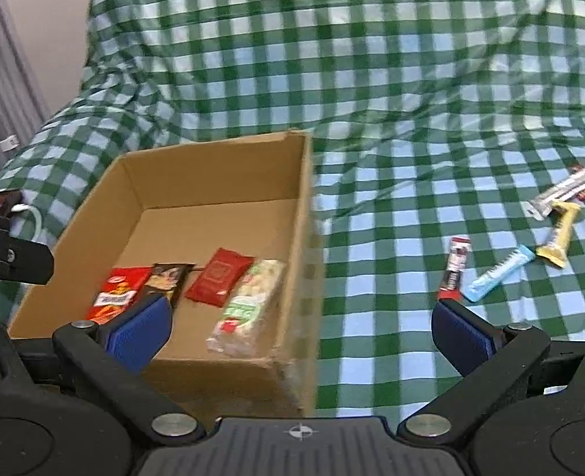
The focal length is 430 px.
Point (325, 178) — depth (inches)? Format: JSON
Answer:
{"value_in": 26.1}
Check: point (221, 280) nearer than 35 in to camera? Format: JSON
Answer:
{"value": true}
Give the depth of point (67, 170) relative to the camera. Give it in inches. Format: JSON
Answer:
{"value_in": 22.6}
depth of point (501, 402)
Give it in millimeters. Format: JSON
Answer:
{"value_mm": 67}
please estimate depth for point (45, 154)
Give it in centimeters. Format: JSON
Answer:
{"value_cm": 58.3}
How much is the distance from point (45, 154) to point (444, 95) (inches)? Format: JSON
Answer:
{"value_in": 26.0}
